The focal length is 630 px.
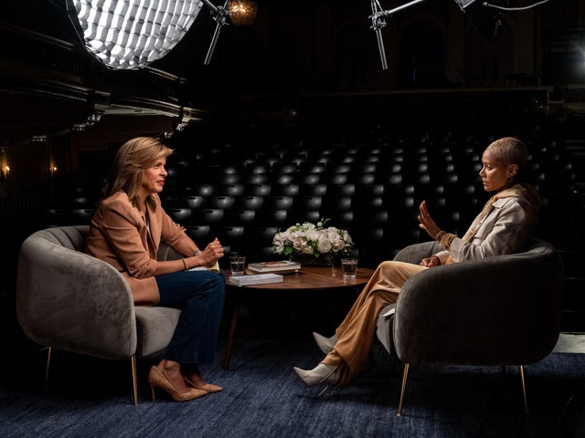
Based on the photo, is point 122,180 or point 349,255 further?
point 349,255

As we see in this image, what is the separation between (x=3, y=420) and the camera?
2449 millimetres

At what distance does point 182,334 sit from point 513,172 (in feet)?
5.08

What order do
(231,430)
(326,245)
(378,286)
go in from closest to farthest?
1. (231,430)
2. (378,286)
3. (326,245)

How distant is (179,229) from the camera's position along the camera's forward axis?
10.4 ft

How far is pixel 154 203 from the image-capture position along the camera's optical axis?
2.92m

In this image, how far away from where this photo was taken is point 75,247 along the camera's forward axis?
9.91 ft

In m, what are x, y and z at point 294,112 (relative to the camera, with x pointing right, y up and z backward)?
(0.05, 2.47, -14.70)

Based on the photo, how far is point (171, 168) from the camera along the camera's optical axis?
733 centimetres

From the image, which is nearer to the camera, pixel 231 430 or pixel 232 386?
pixel 231 430

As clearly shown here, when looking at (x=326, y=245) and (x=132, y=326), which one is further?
(x=326, y=245)

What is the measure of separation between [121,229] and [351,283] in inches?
44.7

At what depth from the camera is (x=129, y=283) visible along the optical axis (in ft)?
8.71

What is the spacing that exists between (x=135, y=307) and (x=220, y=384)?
0.54 metres

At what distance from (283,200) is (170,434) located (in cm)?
283

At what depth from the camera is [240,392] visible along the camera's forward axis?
276 cm

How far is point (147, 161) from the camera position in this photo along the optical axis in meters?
2.71

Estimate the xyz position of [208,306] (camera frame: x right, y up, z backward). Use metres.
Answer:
(-0.36, -0.38, -2.73)

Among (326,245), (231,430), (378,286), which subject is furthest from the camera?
(326,245)

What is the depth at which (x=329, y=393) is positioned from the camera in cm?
274

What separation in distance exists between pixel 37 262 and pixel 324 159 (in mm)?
5052

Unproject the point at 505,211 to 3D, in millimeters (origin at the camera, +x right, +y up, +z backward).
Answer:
(854, 31, -2520)

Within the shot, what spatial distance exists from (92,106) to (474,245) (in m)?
6.97
